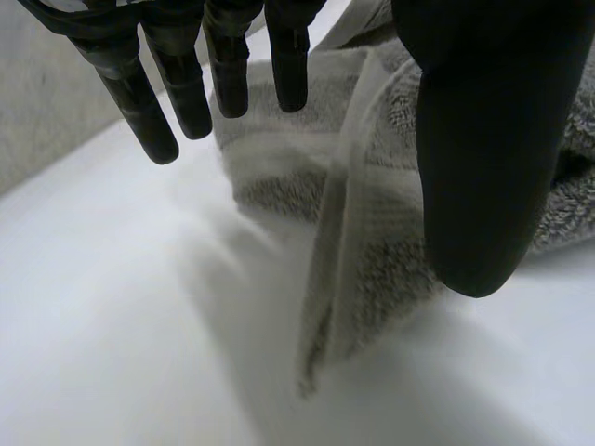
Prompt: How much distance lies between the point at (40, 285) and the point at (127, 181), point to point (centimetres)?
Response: 13.7 cm

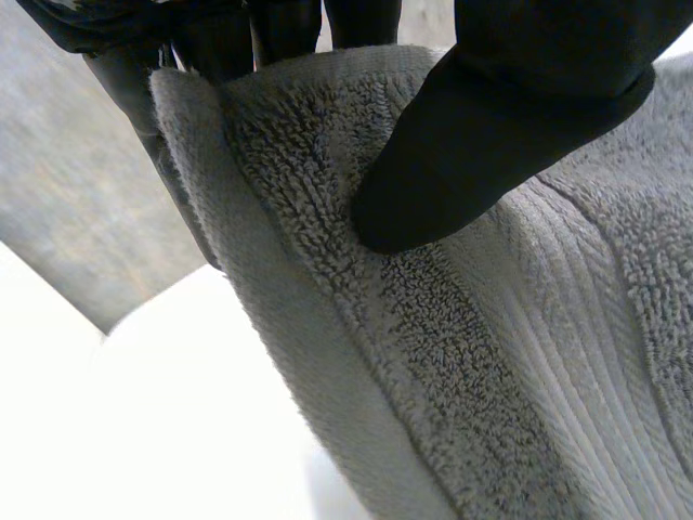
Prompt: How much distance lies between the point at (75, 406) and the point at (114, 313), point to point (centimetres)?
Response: 17.8 cm

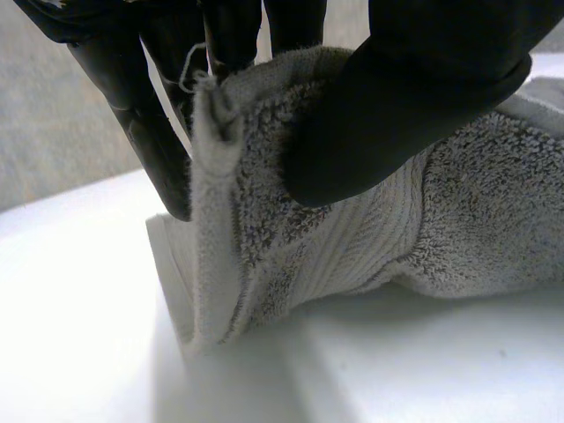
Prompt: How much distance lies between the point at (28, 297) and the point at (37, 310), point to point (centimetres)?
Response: 3.6 cm

